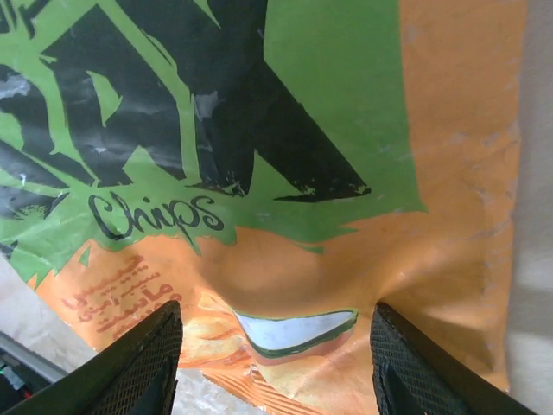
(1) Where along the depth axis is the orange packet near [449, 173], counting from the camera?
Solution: Approximately 7.4cm.
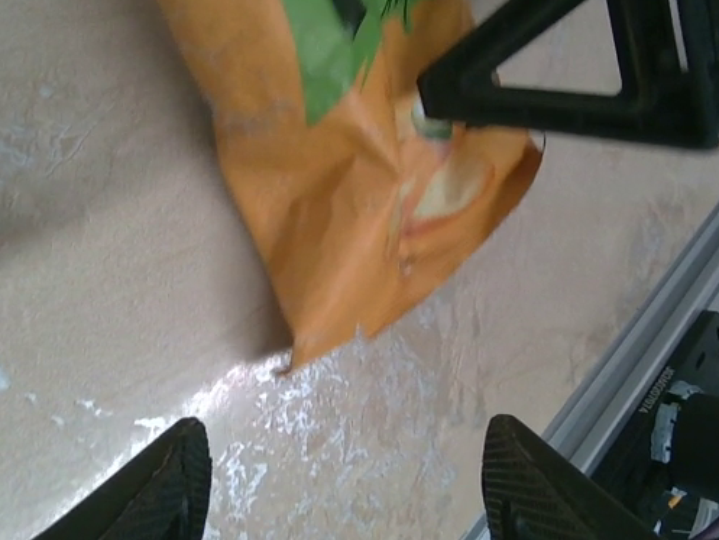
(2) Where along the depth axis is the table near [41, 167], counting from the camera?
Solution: Approximately 14.3cm.
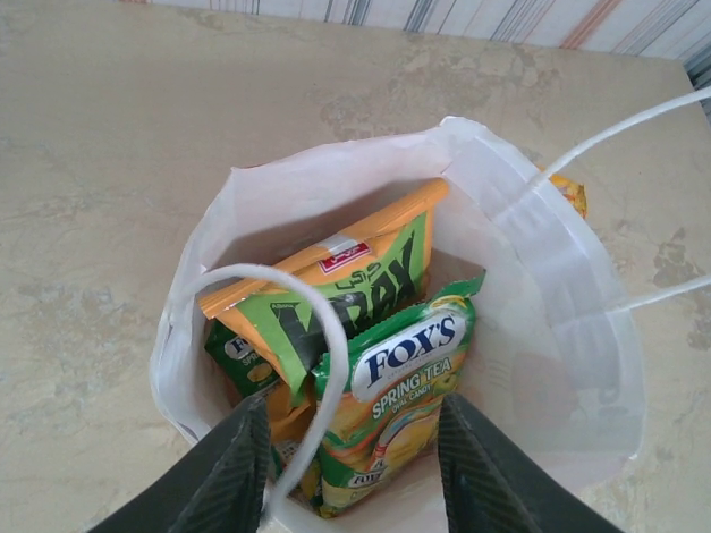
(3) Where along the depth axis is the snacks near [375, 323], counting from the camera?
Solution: Approximately 25.7cm.
